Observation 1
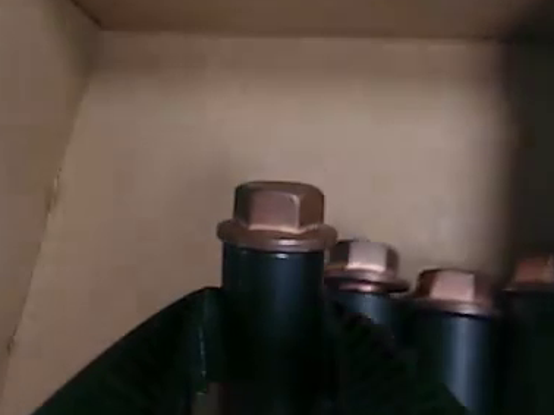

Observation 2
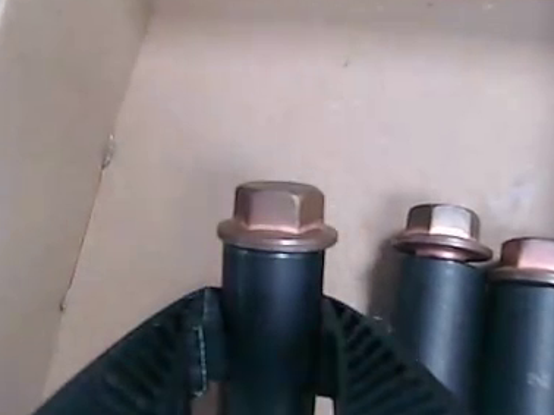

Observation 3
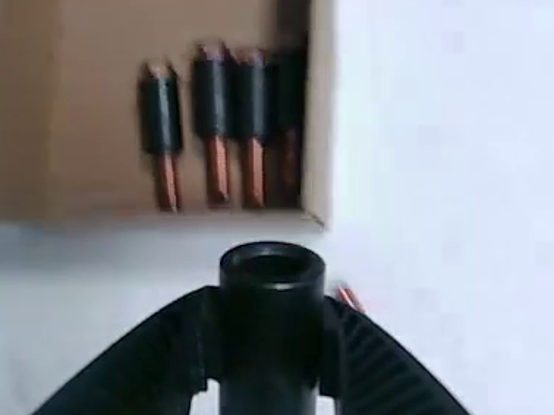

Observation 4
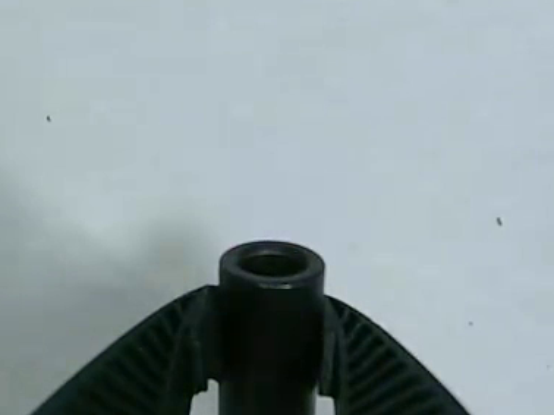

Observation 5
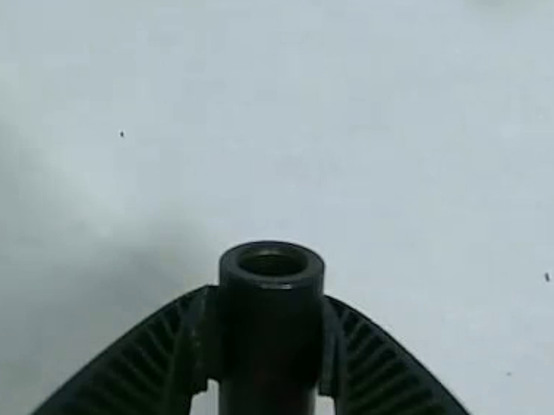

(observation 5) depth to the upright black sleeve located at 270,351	12.7 cm
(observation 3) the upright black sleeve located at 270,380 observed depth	12.9 cm
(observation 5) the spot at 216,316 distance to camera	13.3 cm
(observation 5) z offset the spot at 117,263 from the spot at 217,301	4.0 cm
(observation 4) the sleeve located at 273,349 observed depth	12.7 cm
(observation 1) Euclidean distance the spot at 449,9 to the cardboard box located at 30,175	11.6 cm
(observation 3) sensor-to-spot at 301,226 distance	30.6 cm
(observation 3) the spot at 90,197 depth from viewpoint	33.2 cm
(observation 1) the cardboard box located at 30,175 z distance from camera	17.8 cm
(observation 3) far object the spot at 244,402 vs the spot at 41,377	The spot at 41,377
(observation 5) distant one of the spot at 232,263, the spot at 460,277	The spot at 460,277
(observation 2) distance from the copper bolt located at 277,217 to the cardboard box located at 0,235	6.8 cm
